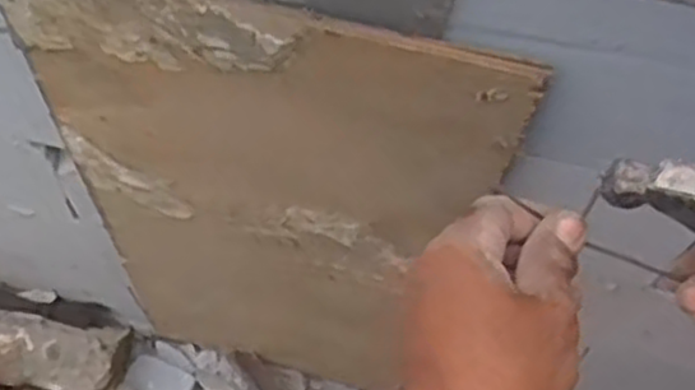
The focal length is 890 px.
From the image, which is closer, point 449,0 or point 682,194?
point 682,194

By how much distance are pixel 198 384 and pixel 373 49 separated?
99.5 centimetres

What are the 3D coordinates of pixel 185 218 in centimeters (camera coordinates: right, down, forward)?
(-17.3, 2.5, 94.7)

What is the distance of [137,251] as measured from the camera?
111.6 centimetres

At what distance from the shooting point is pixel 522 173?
2.386 ft

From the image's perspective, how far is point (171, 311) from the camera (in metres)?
1.352

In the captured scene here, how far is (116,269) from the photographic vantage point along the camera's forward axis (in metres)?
1.208

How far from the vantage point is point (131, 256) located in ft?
3.747

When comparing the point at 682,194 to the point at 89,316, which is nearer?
the point at 682,194

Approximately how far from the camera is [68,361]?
4.318 ft

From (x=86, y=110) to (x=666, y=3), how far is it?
491 mm

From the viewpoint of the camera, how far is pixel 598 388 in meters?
1.482

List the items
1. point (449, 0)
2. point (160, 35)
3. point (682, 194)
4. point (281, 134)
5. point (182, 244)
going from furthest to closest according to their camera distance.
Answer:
point (182, 244) > point (281, 134) > point (160, 35) > point (449, 0) > point (682, 194)

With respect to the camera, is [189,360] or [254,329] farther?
[189,360]

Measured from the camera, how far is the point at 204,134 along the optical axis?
2.515ft

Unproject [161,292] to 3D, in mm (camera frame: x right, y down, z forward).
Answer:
(-268, 141, 1277)

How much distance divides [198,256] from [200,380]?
45.7 cm

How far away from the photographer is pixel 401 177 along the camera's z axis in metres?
0.761

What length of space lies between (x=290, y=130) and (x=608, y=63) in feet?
0.851

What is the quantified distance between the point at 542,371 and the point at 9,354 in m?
1.091

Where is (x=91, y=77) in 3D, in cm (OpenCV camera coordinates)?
(-21.3, -9.8, 72.6)

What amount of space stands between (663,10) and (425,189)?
0.292 m

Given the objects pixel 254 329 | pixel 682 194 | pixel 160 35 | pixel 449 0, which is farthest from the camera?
pixel 254 329
